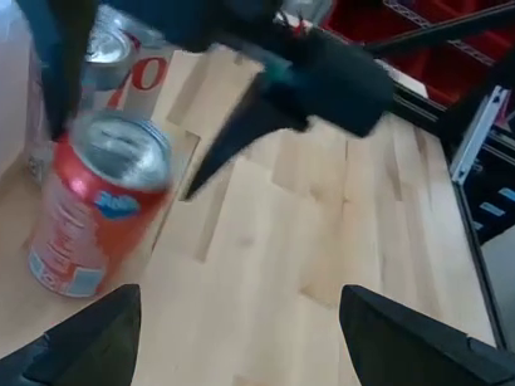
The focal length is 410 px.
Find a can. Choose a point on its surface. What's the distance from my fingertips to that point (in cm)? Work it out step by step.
Where the fingertips would meet: at (243, 301), depth ≈ 11.0 cm
Can: at (108, 180), depth ≈ 19.7 cm
Ahead = object depth - fingertip depth = 19.7 - 11.0 = 8.7 cm
Right of the fingertips ≈ -5.7 cm
Down from the fingertips ≈ -4.3 cm
Straight-line distance = sqrt(ahead^2 + right^2 + down^2) = sqrt(8.7^2 + (-5.7)^2 + (-4.3)^2) = 11.3 cm
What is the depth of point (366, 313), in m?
0.09
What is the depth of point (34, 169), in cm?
31.4
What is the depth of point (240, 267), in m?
0.35
